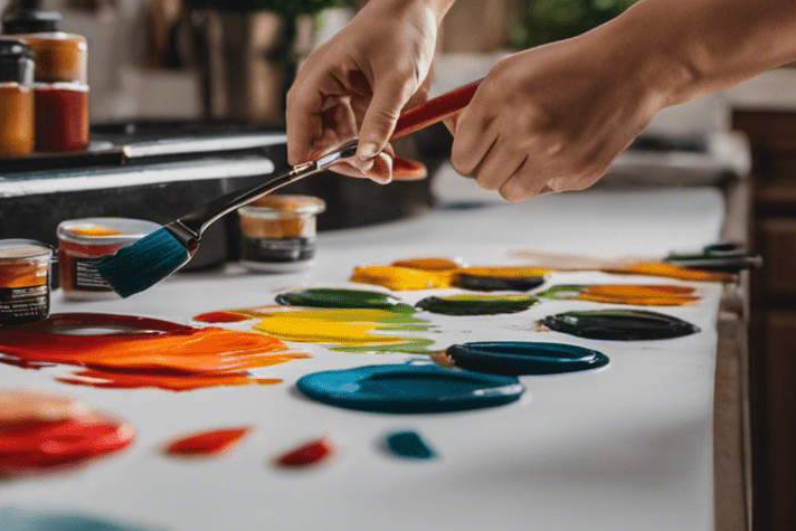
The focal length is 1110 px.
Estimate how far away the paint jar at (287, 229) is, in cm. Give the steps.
Edge pixels: (238, 210), (324, 210)
Physical span ≈ 8.1 cm
Span in the image = 324 − 238 = 86 px
Distance = focal length × physical span / span in the image = 1110 × 8.1 / 86 = 104.5 cm
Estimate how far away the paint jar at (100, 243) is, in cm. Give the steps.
Edge pixels: (57, 227), (158, 227)
Physical span ≈ 8.0 cm
Span in the image = 158 − 57 = 101 px
Distance = focal length × physical span / span in the image = 1110 × 8.0 / 101 = 87.9 cm
